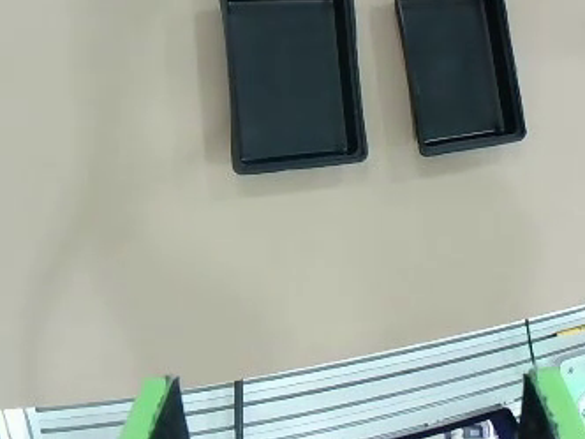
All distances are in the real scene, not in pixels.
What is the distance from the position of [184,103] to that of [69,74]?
120 millimetres

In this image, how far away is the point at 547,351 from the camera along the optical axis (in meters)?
0.91

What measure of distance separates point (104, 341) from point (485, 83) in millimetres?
508

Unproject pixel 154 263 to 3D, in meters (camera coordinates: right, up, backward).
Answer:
(-0.140, -0.045, -0.631)

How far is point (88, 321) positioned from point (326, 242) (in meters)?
0.26

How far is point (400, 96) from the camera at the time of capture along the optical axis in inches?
26.70

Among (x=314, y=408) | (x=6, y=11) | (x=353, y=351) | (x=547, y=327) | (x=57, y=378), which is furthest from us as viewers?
(x=547, y=327)

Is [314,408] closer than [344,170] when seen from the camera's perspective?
No

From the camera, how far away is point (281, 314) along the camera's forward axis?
0.67 metres

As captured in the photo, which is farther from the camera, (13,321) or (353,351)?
(353,351)

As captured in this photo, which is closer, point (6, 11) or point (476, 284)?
point (6, 11)

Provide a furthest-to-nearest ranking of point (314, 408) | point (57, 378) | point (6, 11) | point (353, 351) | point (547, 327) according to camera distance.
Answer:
point (547, 327), point (314, 408), point (353, 351), point (57, 378), point (6, 11)

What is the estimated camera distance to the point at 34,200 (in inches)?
23.51

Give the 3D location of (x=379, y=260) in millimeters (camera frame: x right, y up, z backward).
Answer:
(95, -45, -687)

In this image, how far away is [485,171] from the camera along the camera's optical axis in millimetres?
708

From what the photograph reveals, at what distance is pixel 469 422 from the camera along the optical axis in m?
0.88

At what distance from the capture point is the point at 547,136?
0.73 metres

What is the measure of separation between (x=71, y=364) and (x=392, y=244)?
1.201ft

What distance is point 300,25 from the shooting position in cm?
64.3

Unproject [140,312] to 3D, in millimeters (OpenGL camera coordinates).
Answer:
(-156, -95, -632)

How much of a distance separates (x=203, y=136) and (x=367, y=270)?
0.23 meters

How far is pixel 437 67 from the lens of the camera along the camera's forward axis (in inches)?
26.93

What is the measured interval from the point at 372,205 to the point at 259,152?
0.14 meters
